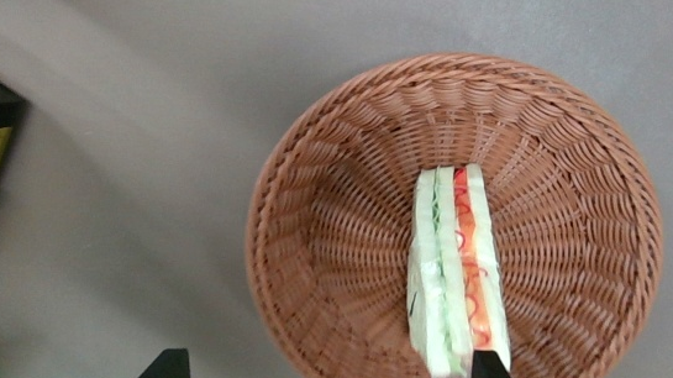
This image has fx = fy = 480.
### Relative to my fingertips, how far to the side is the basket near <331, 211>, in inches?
Left 0.7 inches.

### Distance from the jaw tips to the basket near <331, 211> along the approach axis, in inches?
9.0 inches.

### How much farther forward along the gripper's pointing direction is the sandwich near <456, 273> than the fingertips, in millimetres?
142 millimetres.

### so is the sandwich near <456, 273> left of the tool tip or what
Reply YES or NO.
NO.

